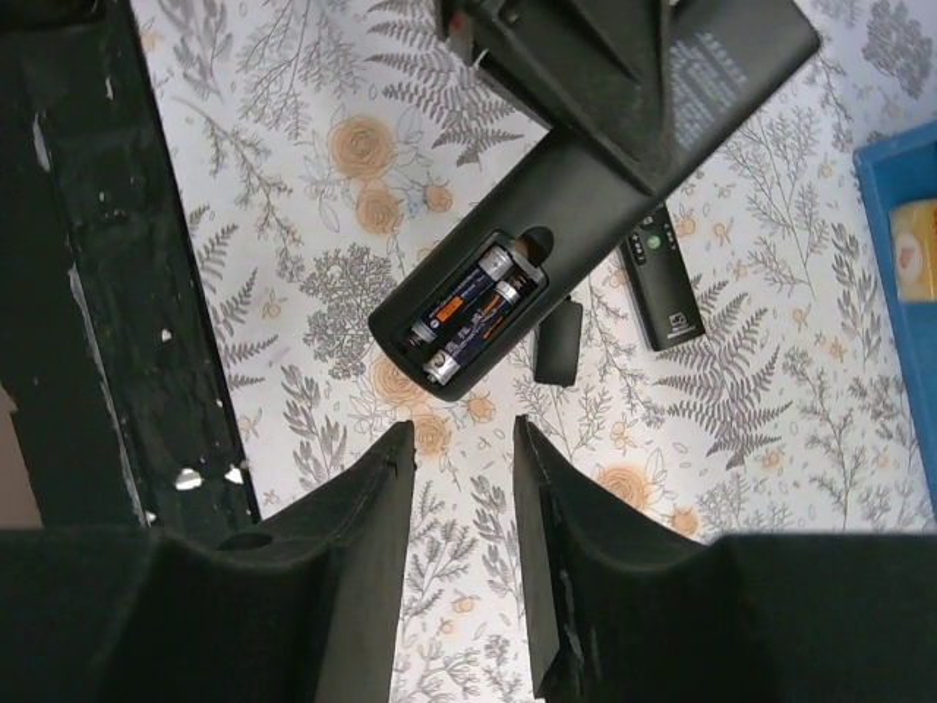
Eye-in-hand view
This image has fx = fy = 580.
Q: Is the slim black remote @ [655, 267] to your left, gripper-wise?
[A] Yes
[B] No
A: B
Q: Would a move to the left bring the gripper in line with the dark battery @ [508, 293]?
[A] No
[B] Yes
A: A
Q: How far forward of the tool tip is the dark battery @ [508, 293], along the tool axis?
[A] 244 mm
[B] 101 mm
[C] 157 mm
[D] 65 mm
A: D
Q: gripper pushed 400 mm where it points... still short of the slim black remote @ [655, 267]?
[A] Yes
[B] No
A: B
